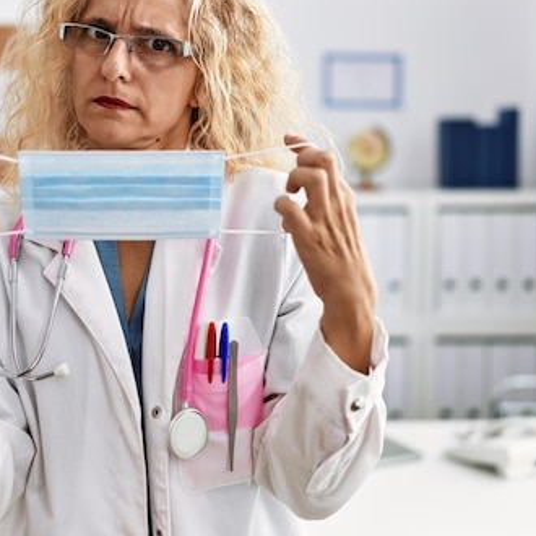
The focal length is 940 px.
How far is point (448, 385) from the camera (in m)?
3.490
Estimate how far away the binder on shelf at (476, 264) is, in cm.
343.2
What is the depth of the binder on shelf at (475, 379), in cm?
349.4
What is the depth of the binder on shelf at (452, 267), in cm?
342.8
